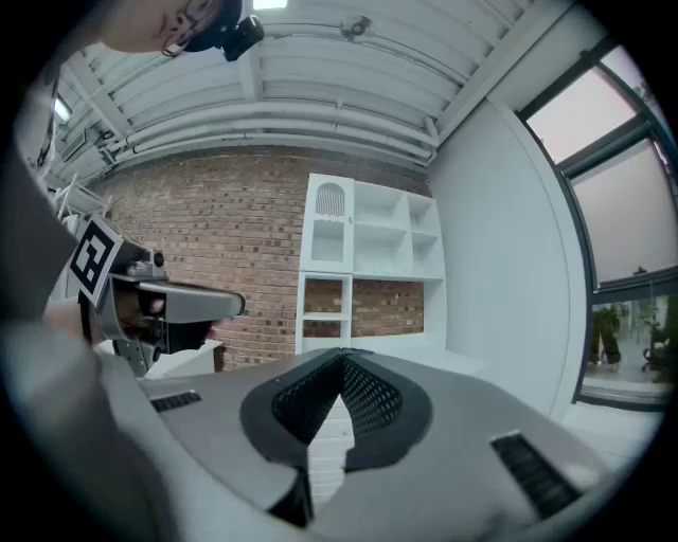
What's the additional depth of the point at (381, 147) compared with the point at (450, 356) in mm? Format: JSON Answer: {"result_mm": 545}
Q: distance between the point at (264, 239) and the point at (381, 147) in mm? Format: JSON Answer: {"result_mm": 1449}
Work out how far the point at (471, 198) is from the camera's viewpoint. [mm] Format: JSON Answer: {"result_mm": 1043}
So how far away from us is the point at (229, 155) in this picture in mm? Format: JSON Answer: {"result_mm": 1211}
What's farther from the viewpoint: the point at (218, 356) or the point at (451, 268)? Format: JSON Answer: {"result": "point at (451, 268)"}
